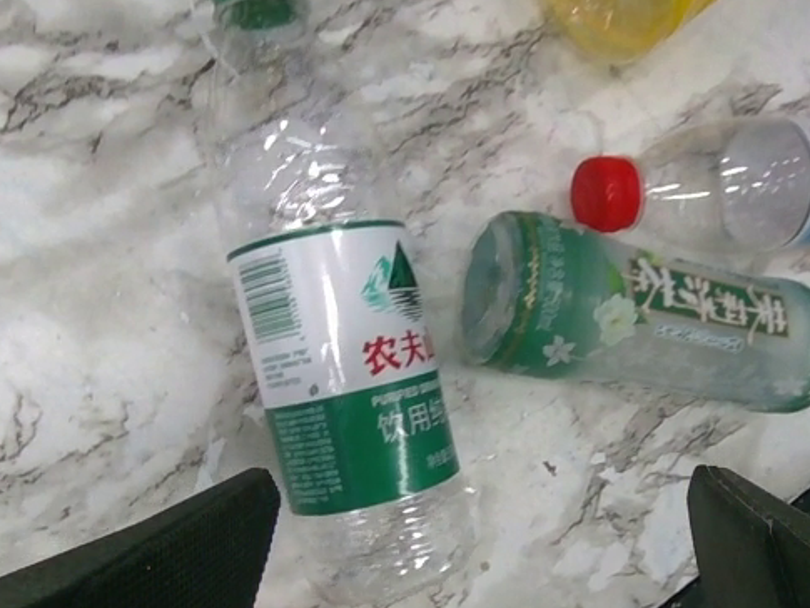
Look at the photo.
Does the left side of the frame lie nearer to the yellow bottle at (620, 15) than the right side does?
no

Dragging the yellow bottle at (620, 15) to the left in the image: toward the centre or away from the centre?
toward the centre

